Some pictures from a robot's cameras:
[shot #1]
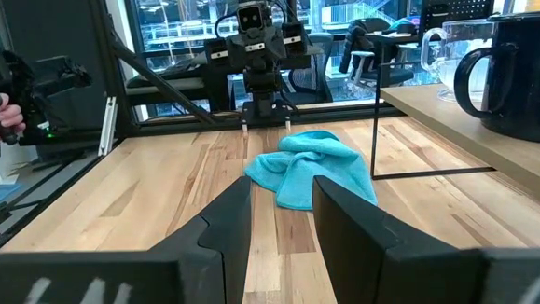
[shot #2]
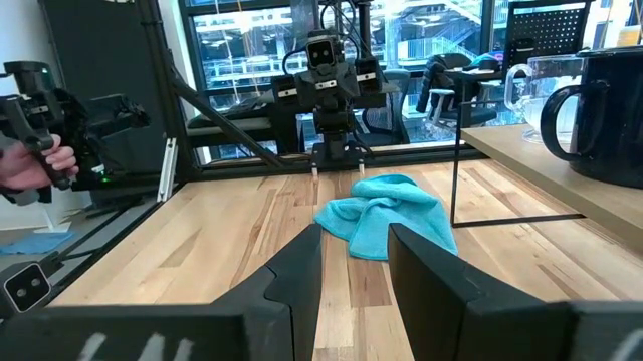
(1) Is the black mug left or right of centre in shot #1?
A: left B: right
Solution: B
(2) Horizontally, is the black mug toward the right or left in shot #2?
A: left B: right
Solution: B
